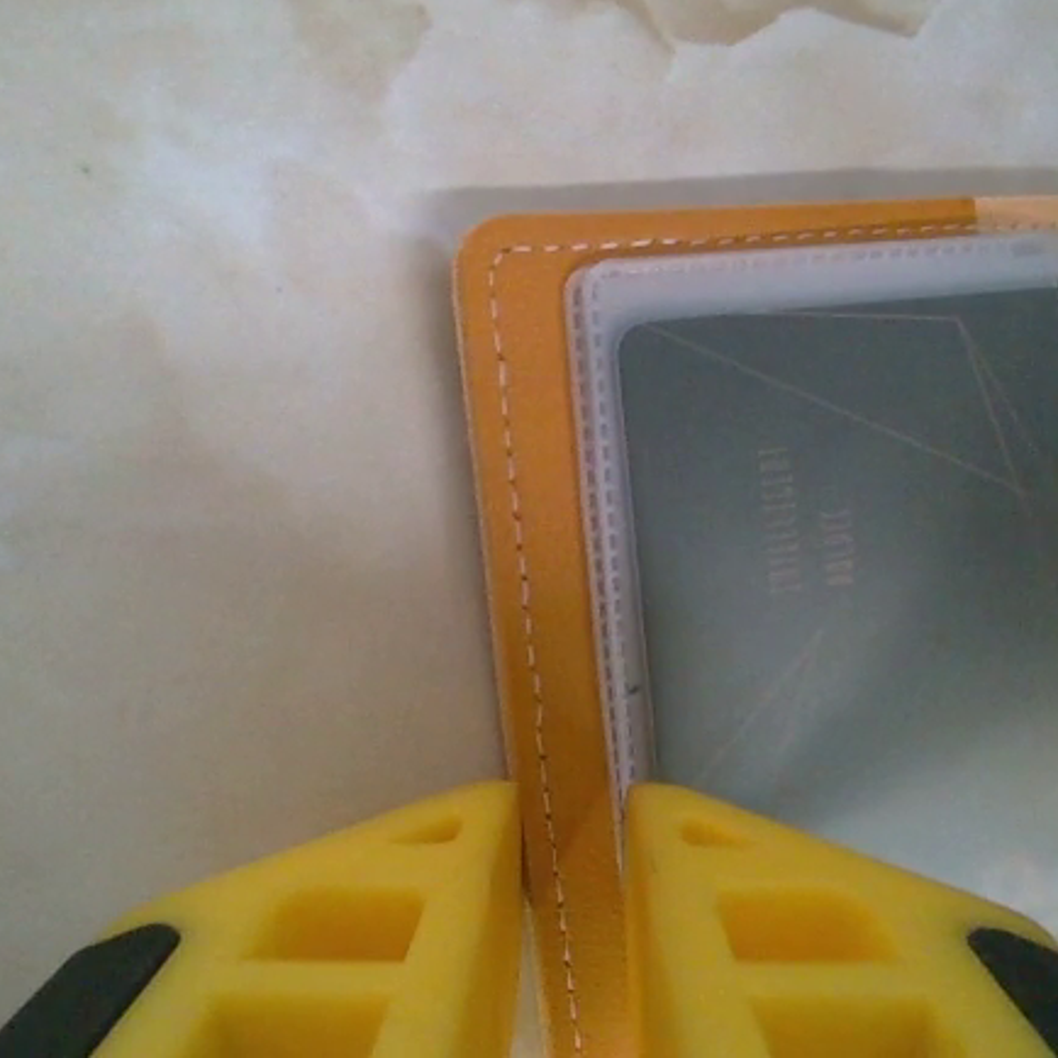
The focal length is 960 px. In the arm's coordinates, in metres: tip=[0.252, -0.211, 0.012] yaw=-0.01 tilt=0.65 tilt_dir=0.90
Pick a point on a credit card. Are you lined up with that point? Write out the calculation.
Credit card: pixel (849, 547)
Going straight down, the gripper lands at: (572, 831)
Gap right in the picture ≈ 0.030 m
Gap up in the picture ≈ 0.027 m
Picture right, in the arm's axes = (cos(yaw), sin(yaw)) = (cos(-0.01), sin(-0.01)) = (1.000, -0.010)
Picture up, in the arm's axes = (-sin(yaw), cos(yaw)) = (0.010, 1.000)
Move = gap right × picture right + gap up × picture up = 0.030 × (1.000, -0.010) + 0.027 × (0.010, 1.000) = (0.030, 0.027) m
New position = tip + move = (0.252, -0.211) + (0.030, 0.027) = (0.282, -0.184) m
Length of the move = √(0.030² + 0.027²) = 0.040 m
Lined up (within 0.02 m)? 0.040 ≥ 0.02, so no
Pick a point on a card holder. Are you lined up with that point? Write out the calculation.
Card holder: pixel (520, 498)
Going straight down, the gripper lands at: (572, 831)
Gap right in the picture ≈ -0.006 m
Gap up in the picture ≈ 0.032 m
Picture right, in the arm's axes = (cos(yaw), sin(yaw)) = (cos(-0.01), sin(-0.01)) = (1.000, -0.010)
Picture up, in the arm's axes = (-sin(yaw), cos(yaw)) = (0.010, 1.000)
Move = gap right × picture right + gap up × picture up = -0.006 × (1.000, -0.010) + 0.032 × (0.010, 1.000) = (-0.006, 0.032) m
New position = tip + move = (0.252, -0.211) + (-0.006, 0.032) = (0.246, -0.179) m
Length of the move = √((-0.006)² + 0.032²) = 0.033 m
Lined up (within 0.02 m)? 0.033 ≥ 0.02, so no
